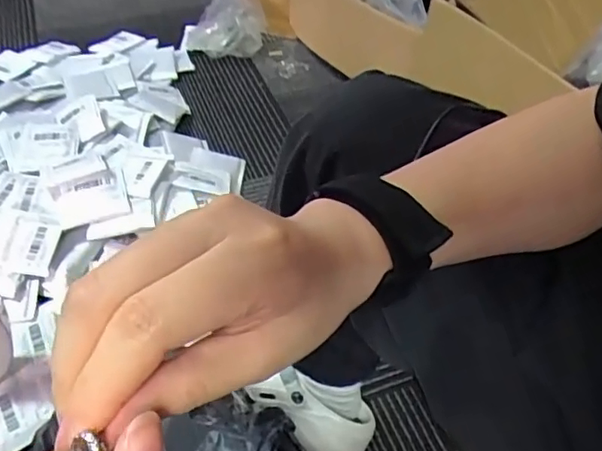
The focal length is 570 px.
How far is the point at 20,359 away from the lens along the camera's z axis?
0.828 metres

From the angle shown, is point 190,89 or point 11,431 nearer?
point 11,431

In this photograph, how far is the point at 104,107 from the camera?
1.177m

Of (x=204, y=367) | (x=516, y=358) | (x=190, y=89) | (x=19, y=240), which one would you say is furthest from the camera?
(x=190, y=89)

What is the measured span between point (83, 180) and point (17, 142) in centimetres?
21.2

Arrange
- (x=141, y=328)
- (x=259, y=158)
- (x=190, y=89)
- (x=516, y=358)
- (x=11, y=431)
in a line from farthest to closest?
(x=190, y=89)
(x=259, y=158)
(x=11, y=431)
(x=516, y=358)
(x=141, y=328)

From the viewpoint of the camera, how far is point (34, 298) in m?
0.894

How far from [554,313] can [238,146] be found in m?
0.935

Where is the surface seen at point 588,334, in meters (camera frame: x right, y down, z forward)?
(0.163, 0.062, 0.328)

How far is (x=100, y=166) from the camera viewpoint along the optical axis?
3.306 feet

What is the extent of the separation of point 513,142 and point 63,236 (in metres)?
0.818

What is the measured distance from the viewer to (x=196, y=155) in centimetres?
115.4

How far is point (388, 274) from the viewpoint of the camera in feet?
0.794

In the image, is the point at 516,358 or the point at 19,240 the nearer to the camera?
the point at 516,358

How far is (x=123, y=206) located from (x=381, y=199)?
0.781 m

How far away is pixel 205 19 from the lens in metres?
1.424

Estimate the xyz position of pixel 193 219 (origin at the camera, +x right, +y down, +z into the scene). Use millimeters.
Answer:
(-32, -2, 171)

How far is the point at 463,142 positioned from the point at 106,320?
23.0cm

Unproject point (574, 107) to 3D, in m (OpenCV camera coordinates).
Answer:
(0.156, -0.067, 0.328)

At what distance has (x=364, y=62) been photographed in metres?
1.501

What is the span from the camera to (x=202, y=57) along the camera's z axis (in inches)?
58.17

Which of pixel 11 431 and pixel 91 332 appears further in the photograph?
pixel 11 431

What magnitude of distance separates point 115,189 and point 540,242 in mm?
801
